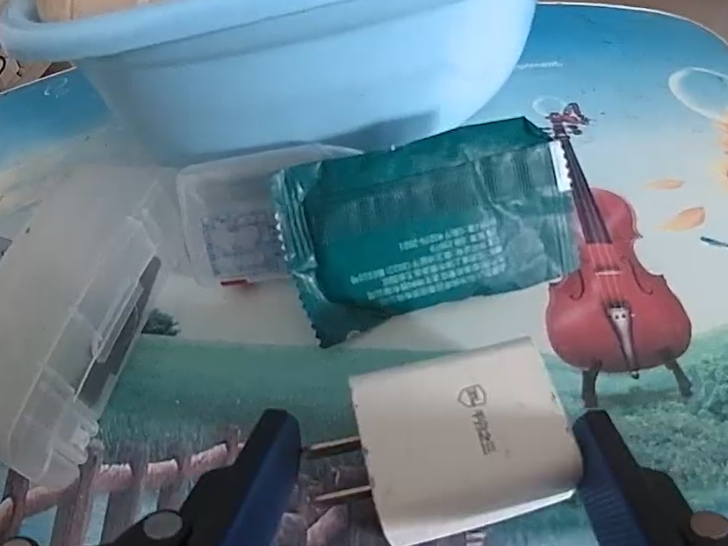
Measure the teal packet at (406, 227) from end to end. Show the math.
Physical span ≈ 8.5 cm
Edge pixels: (287, 263), (568, 180)
Span in pixels = √((568 − 287)² + (263 − 180)²) = 293 px
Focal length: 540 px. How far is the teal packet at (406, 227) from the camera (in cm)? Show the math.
Depth = focal length × physical span ÷ span in pixels = 540 × 8.5 ÷ 293 = 15.7 cm
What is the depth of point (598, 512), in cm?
9.4
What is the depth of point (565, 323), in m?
0.15
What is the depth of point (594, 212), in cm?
18.3
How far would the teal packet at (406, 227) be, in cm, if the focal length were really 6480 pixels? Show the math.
Depth = focal length × physical span ÷ span in pixels = 6480 × 8.5 ÷ 293 = 188.0 cm
